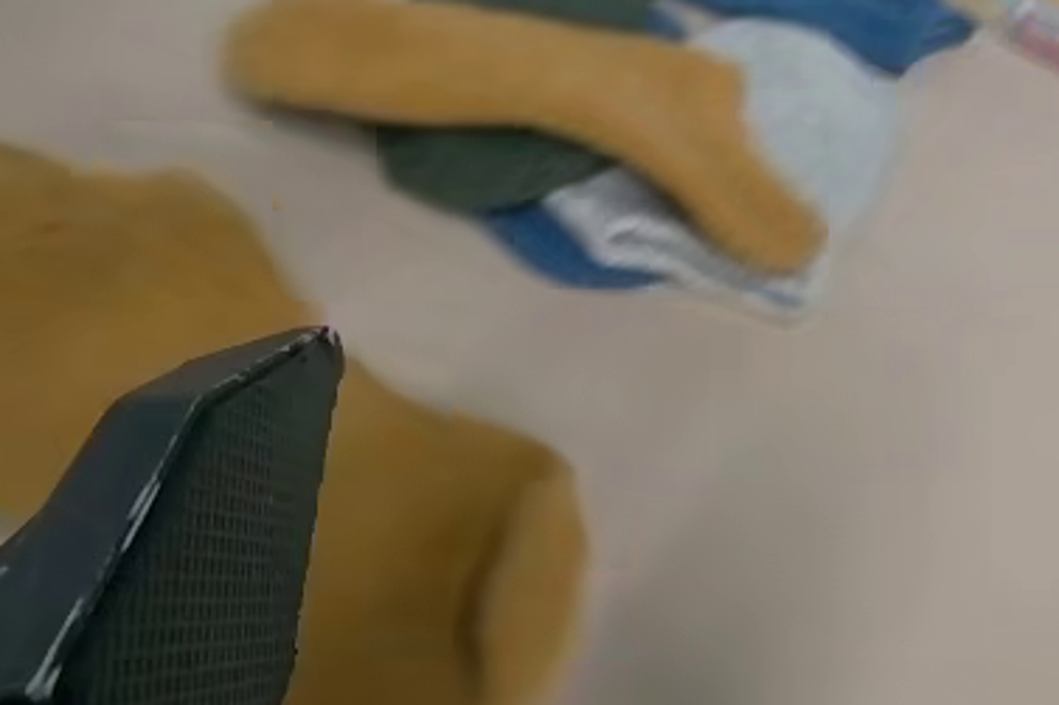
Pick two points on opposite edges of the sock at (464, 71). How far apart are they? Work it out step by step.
Real size ≈ 14.6 cm
Endpoints: (264, 4), (778, 177)
Apparent size = √((778 - 264)² + (177 - 4)²) = 542 px
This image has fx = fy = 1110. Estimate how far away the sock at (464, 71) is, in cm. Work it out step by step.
Distance from the camera = focal length · real size / apparent size = 1110 · 14.6 / 542 = 29.9 cm
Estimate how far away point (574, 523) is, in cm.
22.3
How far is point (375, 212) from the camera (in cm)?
27.6
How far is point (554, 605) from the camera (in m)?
0.206
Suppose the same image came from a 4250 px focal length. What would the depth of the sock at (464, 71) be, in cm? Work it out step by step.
Distance from the camera = focal length · real size / apparent size = 4250 · 14.6 / 542 = 114.5 cm
